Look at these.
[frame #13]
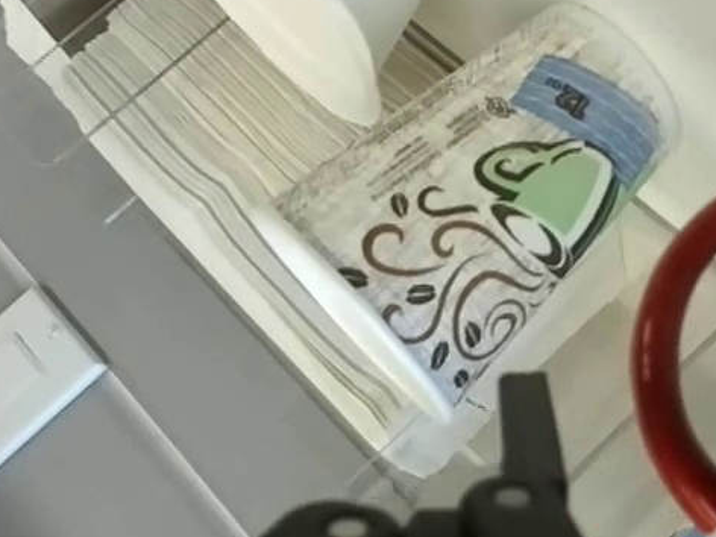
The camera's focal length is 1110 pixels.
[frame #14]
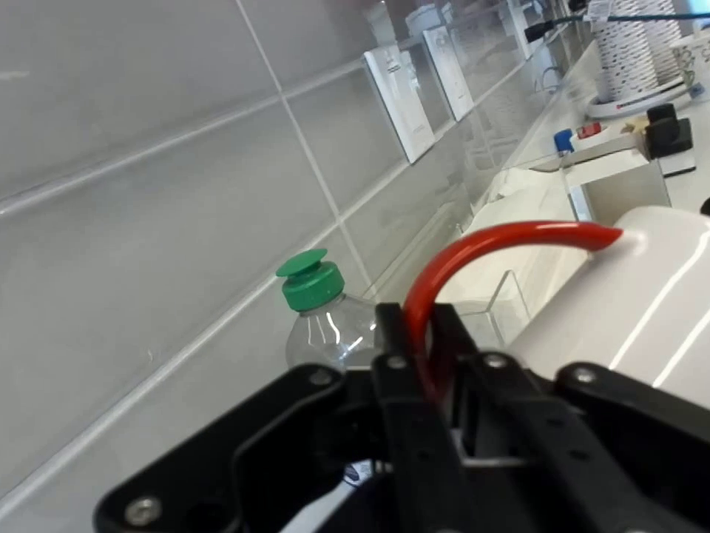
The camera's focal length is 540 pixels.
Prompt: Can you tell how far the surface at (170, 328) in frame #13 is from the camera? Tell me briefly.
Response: About 584 mm from the camera.

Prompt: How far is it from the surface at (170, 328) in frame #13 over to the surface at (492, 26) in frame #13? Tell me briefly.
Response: About 270 mm apart.

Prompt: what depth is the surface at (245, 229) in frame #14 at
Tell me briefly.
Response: 350 mm from the camera.

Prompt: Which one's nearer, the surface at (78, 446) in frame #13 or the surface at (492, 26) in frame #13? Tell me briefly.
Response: Closer: the surface at (492, 26) in frame #13

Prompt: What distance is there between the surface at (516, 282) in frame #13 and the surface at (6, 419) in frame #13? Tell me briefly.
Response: Straight line: 355 mm.

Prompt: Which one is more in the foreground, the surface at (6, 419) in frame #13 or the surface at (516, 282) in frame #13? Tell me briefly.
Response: The surface at (516, 282) in frame #13.

